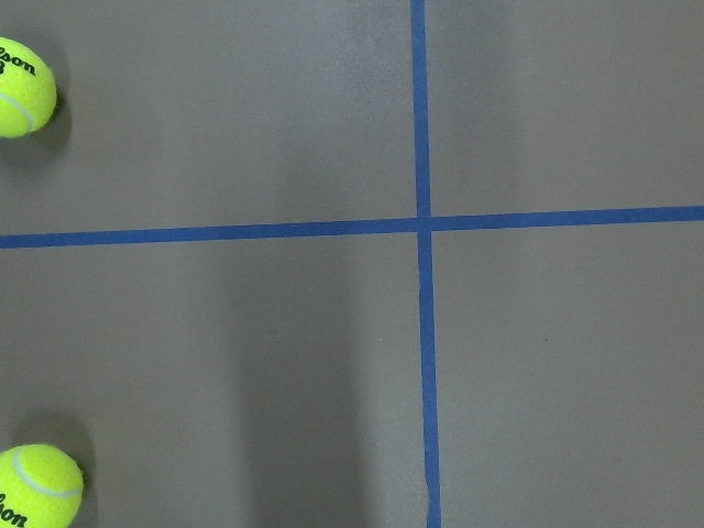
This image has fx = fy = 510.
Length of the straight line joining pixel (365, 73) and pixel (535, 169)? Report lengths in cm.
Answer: The distance is about 14.0 cm.
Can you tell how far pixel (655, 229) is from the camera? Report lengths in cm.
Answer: 34.8 cm or so.
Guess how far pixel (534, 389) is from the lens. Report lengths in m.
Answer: Approximately 0.354 m.
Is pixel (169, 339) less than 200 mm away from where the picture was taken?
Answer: nope
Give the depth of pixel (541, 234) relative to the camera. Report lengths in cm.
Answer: Approximately 35.5 cm.
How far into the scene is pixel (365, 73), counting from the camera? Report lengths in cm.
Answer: That's 36.9 cm.
